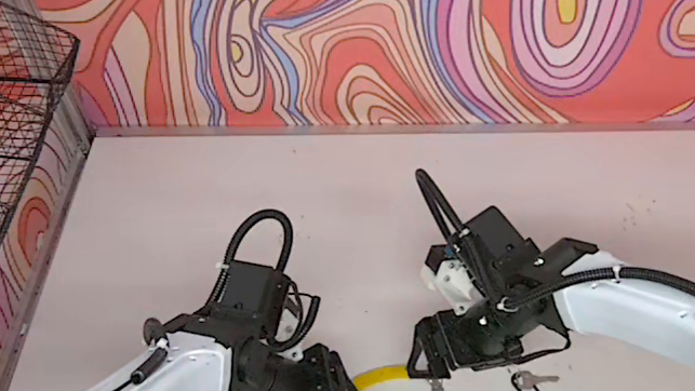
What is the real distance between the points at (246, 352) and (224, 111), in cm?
66.0
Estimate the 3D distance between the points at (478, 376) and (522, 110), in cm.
47.9
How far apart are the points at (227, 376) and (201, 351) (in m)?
0.038
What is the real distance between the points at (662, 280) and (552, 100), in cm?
66.0
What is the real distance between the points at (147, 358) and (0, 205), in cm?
25.2
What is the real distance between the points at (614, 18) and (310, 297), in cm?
62.0
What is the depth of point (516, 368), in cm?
96.8
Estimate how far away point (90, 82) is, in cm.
120.2
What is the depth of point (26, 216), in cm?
111.4
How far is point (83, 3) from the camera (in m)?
1.100
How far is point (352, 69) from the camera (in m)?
1.206
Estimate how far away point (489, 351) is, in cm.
84.2
